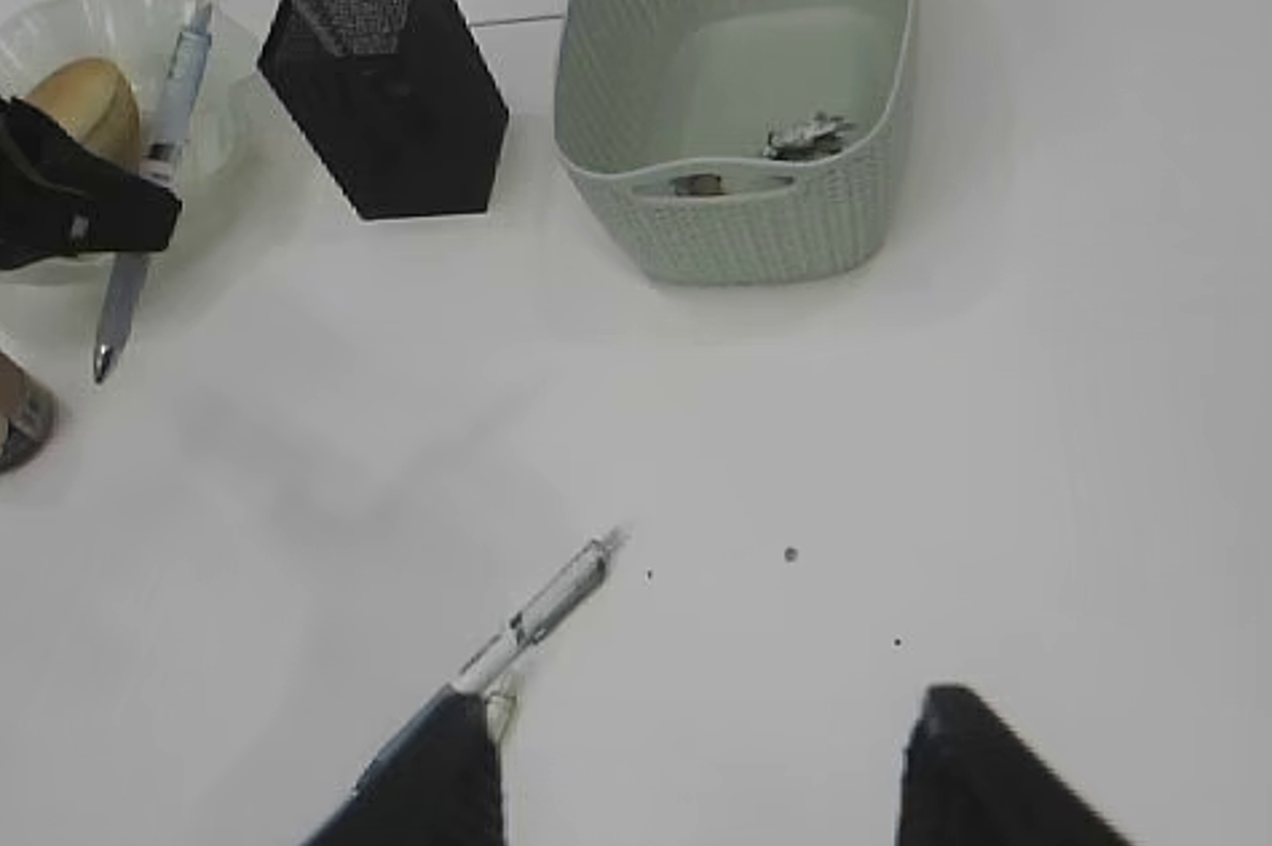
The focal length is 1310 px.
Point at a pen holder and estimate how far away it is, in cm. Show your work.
Location: (373, 62)
Endpoints: (303, 130), (475, 44)
Size in the image = sqrt((475 - 303)^2 + (130 - 44)^2) = 192 px
Real size: about 9.5 cm
Depth = focal length * real size / size in the image = 1310 * 9.5 / 192 = 64.8 cm
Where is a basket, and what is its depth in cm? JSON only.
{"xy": [743, 9], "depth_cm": 70.2}
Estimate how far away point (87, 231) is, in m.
0.46
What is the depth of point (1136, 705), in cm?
48.1
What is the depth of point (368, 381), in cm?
64.1
